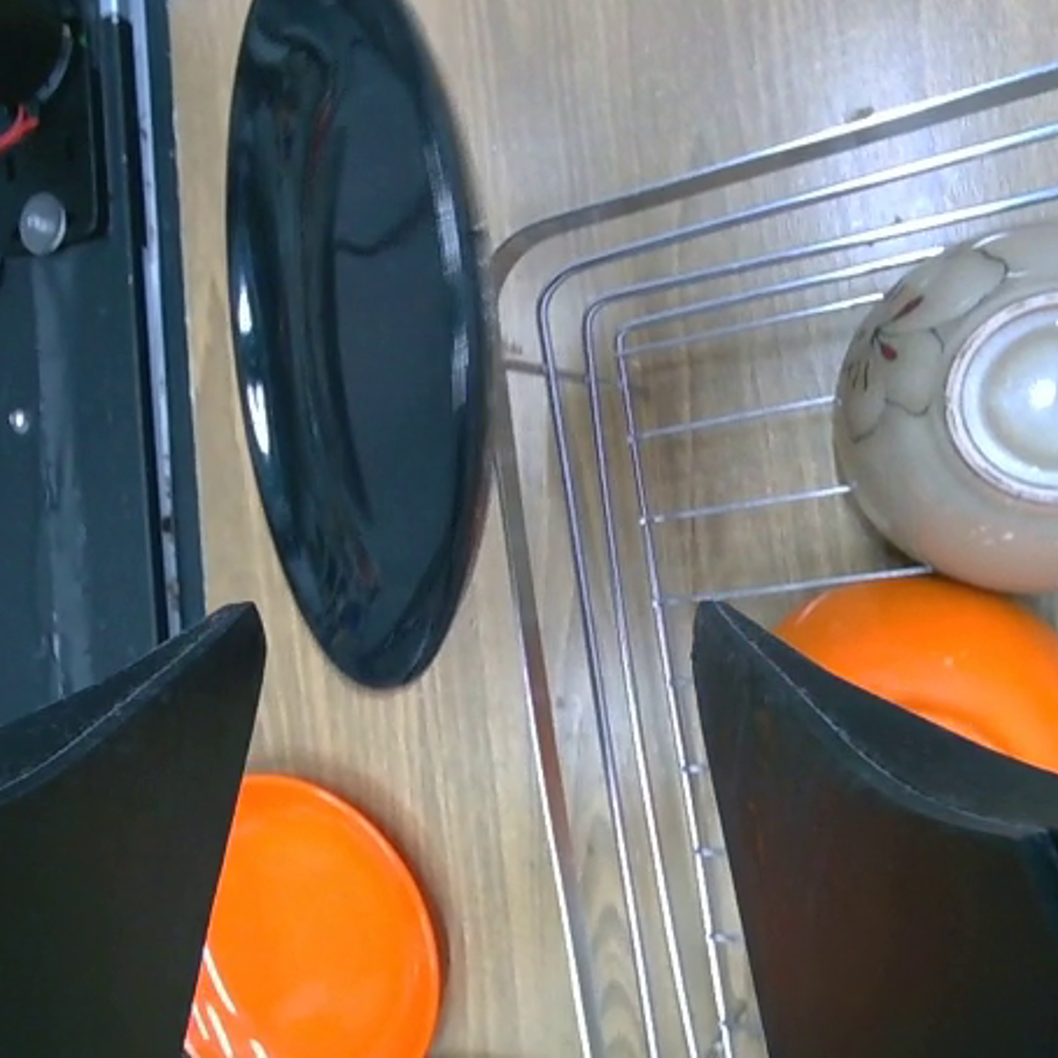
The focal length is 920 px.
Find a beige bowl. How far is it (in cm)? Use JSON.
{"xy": [1042, 427], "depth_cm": 22.8}
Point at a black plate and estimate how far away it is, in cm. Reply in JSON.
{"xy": [353, 243], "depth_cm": 17.5}
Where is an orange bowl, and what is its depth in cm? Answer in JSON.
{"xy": [954, 651], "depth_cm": 25.8}
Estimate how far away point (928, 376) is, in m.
0.243
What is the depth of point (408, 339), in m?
0.157
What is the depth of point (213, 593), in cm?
43.0
